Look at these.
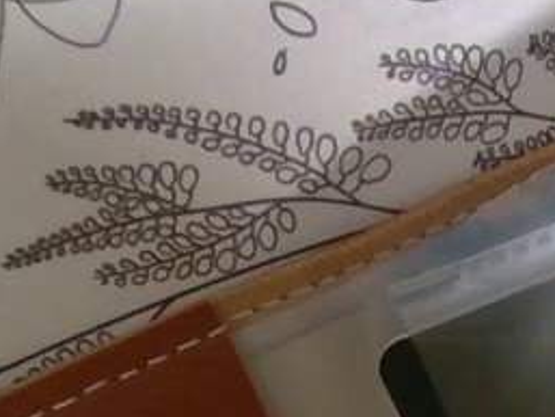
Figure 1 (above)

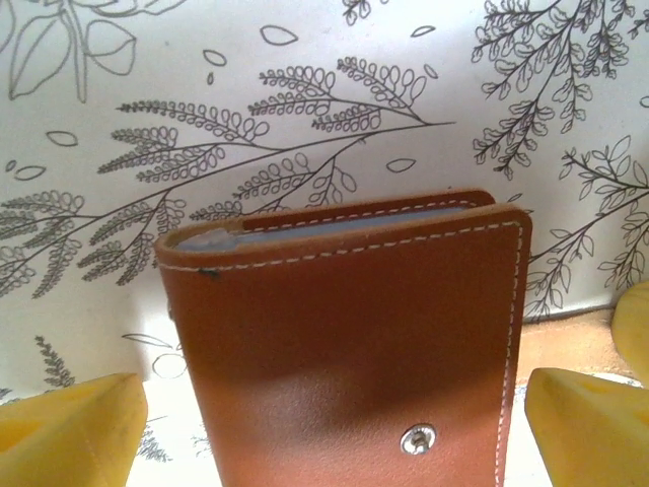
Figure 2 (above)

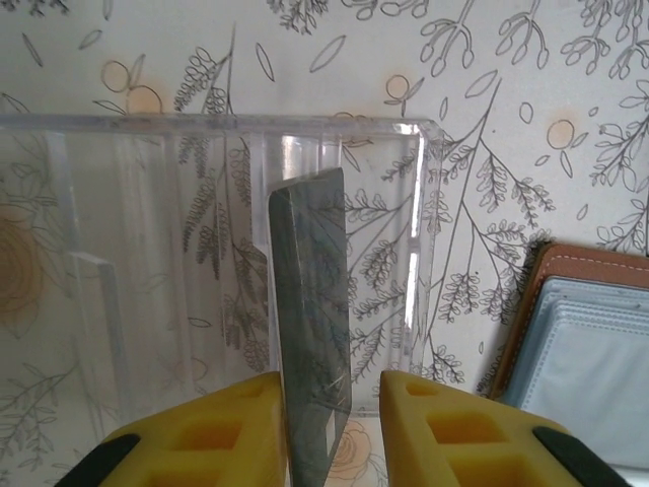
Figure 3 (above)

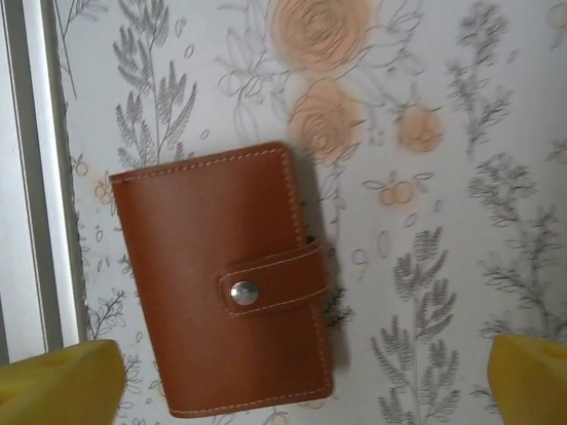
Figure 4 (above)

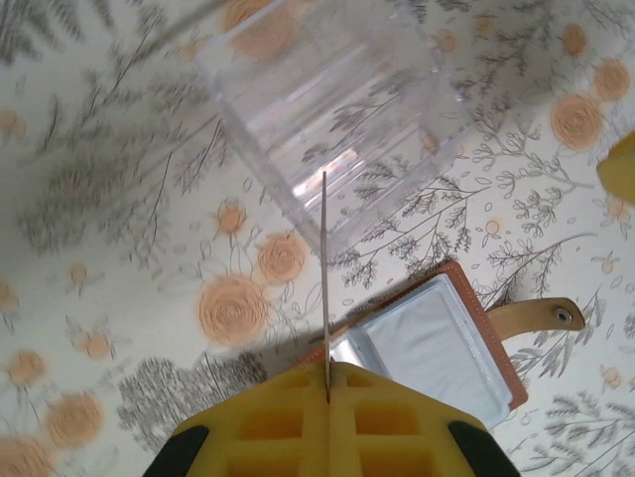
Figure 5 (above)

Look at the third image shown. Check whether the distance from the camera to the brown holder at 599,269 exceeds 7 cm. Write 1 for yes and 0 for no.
1
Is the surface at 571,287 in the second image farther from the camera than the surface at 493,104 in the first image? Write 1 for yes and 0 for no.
1
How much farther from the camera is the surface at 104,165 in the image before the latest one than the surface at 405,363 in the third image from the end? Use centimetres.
3.4 cm
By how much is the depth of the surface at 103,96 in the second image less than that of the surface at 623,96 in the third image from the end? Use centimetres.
4.6 cm
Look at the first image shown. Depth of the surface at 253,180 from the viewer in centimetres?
Approximately 8.2 cm
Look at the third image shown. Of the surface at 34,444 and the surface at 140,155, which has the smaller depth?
The surface at 140,155
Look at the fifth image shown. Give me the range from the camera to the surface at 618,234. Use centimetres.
Approximately 26.6 cm
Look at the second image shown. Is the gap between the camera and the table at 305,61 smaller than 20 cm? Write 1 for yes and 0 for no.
1
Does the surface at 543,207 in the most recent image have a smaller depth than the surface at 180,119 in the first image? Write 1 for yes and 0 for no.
0
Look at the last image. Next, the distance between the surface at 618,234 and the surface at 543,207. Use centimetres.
Approximately 6.1 cm
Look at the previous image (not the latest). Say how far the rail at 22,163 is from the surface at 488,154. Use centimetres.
Approximately 20.1 cm
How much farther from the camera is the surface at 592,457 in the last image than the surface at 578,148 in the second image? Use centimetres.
16.6 cm
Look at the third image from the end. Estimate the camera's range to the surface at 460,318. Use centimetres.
Approximately 14.1 cm
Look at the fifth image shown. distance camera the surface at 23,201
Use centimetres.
Approximately 21.4 cm
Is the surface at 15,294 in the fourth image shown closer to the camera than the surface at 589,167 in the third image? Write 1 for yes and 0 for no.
0
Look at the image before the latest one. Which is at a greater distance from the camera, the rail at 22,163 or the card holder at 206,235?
The rail
